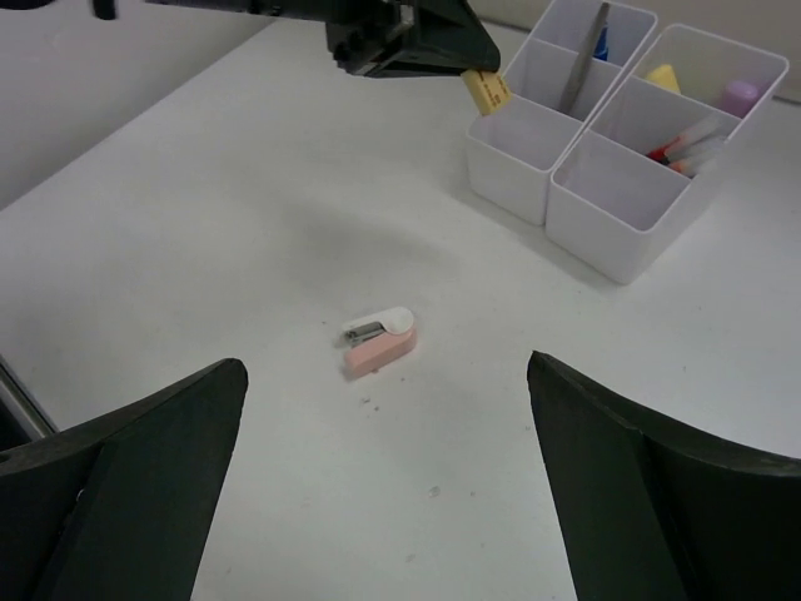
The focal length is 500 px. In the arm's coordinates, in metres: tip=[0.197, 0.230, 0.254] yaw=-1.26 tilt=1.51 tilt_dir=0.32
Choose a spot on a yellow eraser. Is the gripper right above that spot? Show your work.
Yellow eraser: pixel (491, 93)
Where the gripper would land: (448, 534)
Offset right in the image ≈ 0.056 m
Offset up in the image ≈ 0.229 m
Image right, in the arm's axes = (cos(yaw), sin(yaw)) = (cos(-1.26), sin(-1.26)) = (0.306, -0.952)
Image up, in the arm's axes = (-sin(yaw), cos(yaw)) = (0.952, 0.306)
Move = offset right × image right + offset up × image up = 0.056 × (0.306, -0.952) + 0.229 × (0.952, 0.306) = (0.235, 0.017) m
Goal = tip + move = (0.197, 0.230) + (0.235, 0.017) = (0.432, 0.247) m
Length of the move = √(0.235² + 0.017²) = 0.236 m
Lined up (within 0.02 m)? 0.236 ≥ 0.02, so no
